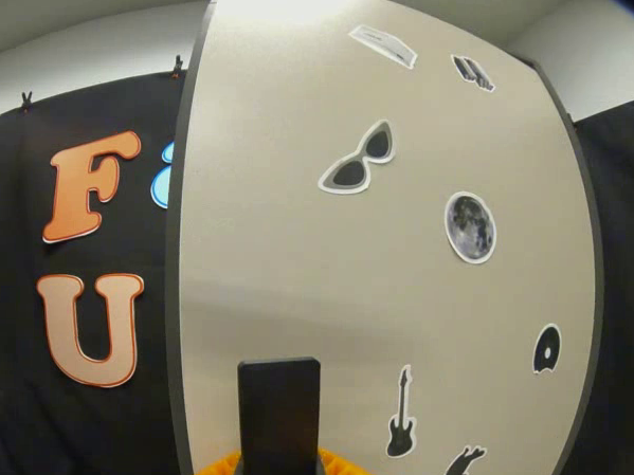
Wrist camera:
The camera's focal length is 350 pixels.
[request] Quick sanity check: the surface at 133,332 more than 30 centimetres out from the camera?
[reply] yes
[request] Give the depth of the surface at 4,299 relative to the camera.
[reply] approximately 62.0 centimetres
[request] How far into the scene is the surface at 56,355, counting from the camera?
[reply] approximately 61.6 centimetres
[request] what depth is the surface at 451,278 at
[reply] approximately 20.5 centimetres
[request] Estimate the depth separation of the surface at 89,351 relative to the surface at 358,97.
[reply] approximately 42.7 centimetres
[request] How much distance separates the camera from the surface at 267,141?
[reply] approximately 17.8 centimetres
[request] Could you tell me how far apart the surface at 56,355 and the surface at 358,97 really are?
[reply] approximately 87.0 centimetres
